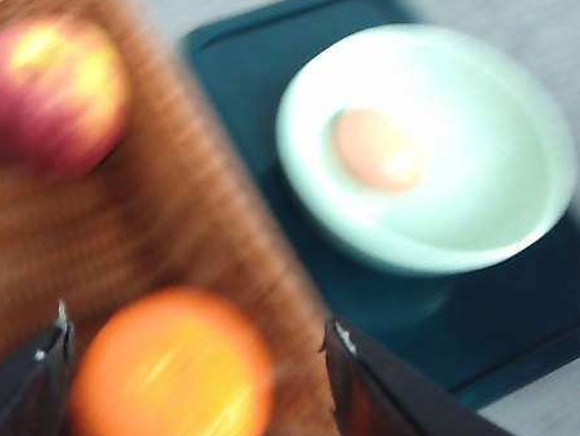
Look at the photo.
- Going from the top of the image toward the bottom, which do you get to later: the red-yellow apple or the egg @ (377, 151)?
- The egg
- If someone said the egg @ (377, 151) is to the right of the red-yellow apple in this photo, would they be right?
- Yes
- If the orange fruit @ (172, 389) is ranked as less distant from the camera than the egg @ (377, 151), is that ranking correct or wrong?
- Correct
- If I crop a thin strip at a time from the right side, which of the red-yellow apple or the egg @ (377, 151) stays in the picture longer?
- The red-yellow apple
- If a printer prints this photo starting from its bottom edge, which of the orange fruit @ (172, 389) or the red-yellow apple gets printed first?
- The orange fruit
